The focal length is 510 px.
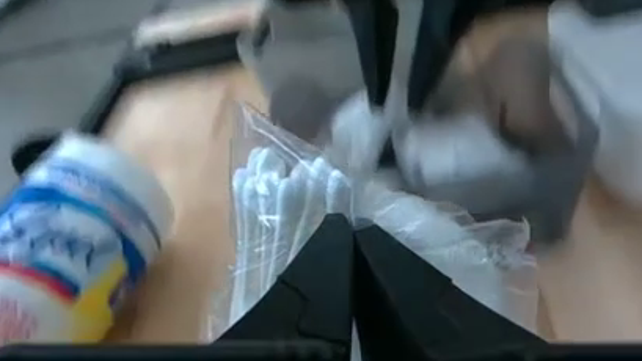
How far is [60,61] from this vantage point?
3051 mm

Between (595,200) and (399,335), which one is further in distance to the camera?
(595,200)

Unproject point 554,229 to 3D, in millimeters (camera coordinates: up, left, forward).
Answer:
(-31, -150, 333)

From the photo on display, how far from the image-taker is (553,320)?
31.1 centimetres

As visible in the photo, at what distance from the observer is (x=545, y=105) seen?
37.0 centimetres

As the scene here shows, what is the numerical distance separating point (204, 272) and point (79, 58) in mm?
3088

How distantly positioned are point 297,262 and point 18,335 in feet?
0.880

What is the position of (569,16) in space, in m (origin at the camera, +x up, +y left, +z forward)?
(0.121, -0.182, 0.372)

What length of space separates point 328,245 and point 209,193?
37.8 centimetres

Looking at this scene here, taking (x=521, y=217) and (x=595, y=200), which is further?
(x=595, y=200)

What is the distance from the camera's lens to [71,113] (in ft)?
8.282

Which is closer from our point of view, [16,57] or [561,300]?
[561,300]

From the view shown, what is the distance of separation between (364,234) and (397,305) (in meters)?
0.027

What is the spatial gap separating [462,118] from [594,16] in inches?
6.76

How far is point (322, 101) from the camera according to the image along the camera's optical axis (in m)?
0.432

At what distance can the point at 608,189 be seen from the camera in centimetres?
36.3

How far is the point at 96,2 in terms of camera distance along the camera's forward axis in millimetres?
3699

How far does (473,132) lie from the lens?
32.0cm

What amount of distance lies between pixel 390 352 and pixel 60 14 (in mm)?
4302

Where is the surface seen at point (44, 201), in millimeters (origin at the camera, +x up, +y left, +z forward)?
(-14, 178, 320)

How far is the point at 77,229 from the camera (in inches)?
12.55

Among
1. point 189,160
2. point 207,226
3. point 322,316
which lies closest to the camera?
point 322,316

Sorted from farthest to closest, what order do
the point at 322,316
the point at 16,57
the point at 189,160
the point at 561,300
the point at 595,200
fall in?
the point at 16,57 > the point at 189,160 > the point at 595,200 > the point at 561,300 > the point at 322,316
